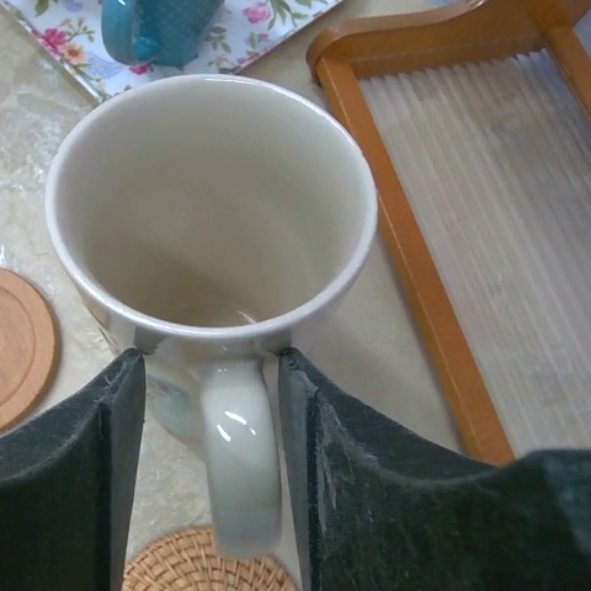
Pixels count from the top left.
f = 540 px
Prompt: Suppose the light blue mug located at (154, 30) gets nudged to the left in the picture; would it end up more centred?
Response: no

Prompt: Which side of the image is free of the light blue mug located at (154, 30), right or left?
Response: right

